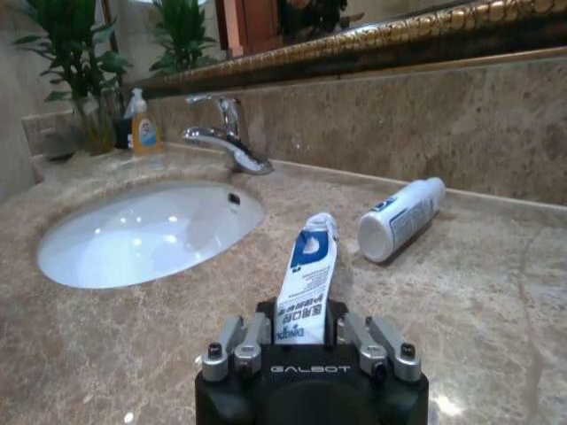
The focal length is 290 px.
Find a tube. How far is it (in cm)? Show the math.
Position in the image: (306, 279)
Edges: (286, 276), (329, 282)
Apparent size = sqrt((329 - 286)**2 + (282 - 276)**2) = 43 px
True size ~ 3.4 cm
Depth = focal length * true size / apparent size = 290 * 3.4 / 43 = 22.9 cm
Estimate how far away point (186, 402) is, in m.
0.184
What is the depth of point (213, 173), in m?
0.668
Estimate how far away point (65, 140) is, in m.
1.092
